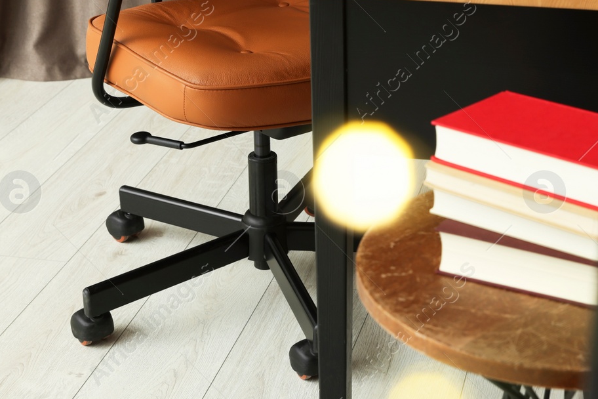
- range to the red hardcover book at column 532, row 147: 1.4 meters
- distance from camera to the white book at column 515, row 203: 1.4 meters
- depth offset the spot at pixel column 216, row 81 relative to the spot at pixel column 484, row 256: 0.6 meters
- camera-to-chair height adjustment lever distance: 2.3 meters
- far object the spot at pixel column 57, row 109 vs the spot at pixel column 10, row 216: the spot at pixel column 57, row 109
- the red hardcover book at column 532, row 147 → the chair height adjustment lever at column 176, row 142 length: 1.1 meters
